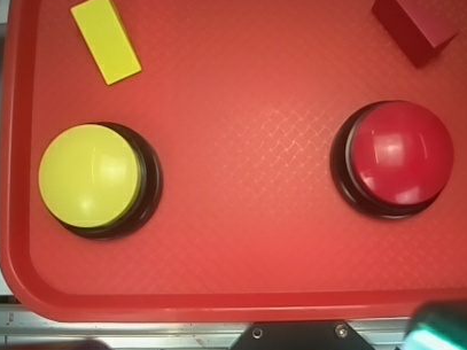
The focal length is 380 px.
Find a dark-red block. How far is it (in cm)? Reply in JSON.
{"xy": [411, 26], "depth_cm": 27.4}
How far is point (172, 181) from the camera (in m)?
0.287
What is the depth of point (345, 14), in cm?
29.6
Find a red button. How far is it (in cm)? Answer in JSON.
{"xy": [394, 160], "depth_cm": 25.4}
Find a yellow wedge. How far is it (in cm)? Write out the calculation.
Pixel: (104, 37)
Endpoints: (89, 0), (124, 79)
Apparent span = sqrt((124 - 89)^2 + (79 - 0)^2) = 86 px
Real span ≈ 6.8 cm
Distance = focal length * real span / apparent span = 380 * 6.8 / 86 = 30.0 cm
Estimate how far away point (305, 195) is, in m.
0.287
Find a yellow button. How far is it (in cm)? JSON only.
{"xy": [96, 177], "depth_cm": 25.2}
